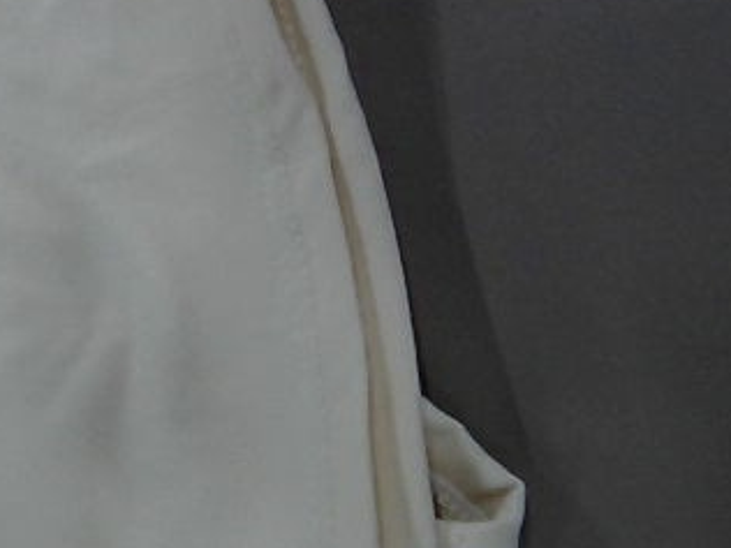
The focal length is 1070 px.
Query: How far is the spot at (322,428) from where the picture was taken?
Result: about 231 mm
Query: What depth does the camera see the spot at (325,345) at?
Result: about 233 mm
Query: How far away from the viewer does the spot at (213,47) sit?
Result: about 244 mm
